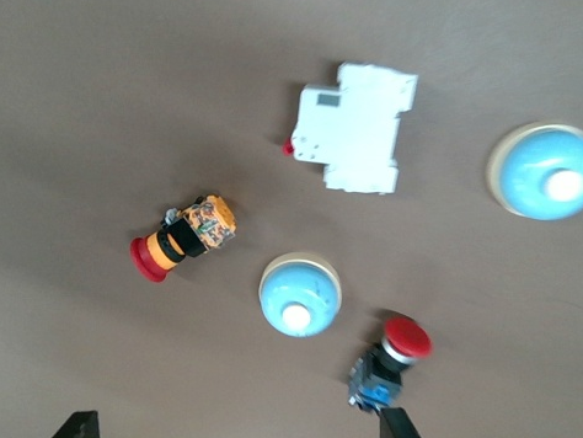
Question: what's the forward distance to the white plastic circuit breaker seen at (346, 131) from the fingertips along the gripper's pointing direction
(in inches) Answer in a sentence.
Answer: The forward distance from the fingertips along the gripper's pointing direction to the white plastic circuit breaker seen at (346, 131) is 5.7 in.

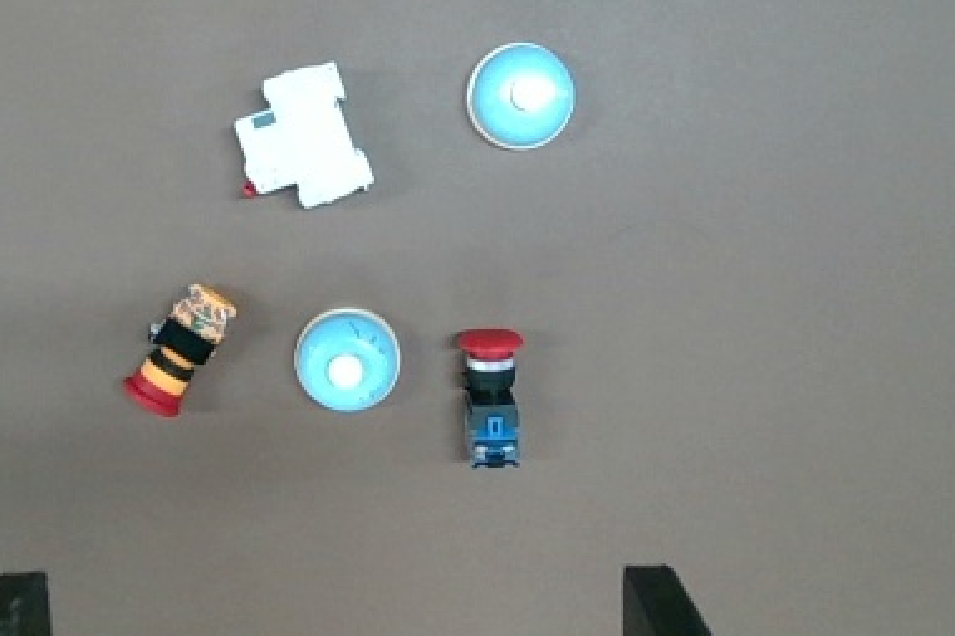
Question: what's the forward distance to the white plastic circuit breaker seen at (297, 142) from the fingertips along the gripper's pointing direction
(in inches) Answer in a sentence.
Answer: The forward distance from the fingertips along the gripper's pointing direction to the white plastic circuit breaker seen at (297, 142) is 16.0 in.

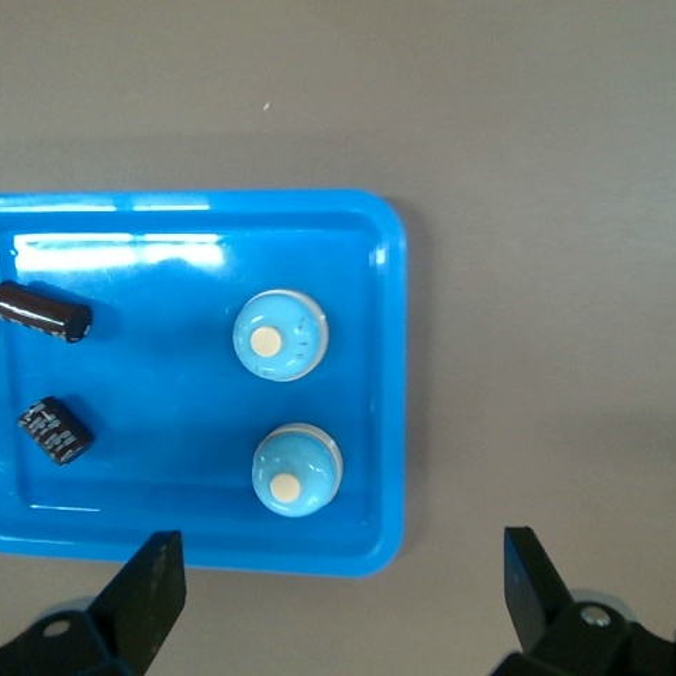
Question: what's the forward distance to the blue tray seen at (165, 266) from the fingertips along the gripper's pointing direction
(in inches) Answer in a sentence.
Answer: The forward distance from the fingertips along the gripper's pointing direction to the blue tray seen at (165, 266) is 9.6 in.

